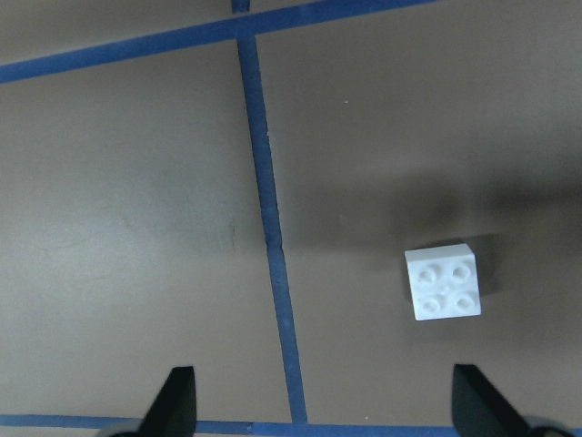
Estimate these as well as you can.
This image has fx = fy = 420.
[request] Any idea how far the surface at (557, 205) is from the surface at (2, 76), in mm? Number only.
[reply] 318
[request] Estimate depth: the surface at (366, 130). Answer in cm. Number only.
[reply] 21.9
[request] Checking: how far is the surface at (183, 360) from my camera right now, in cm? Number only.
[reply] 27.1
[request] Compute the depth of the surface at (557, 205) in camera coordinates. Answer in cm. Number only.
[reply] 20.9
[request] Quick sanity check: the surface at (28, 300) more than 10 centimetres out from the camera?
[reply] yes
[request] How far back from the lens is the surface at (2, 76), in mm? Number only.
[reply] 250
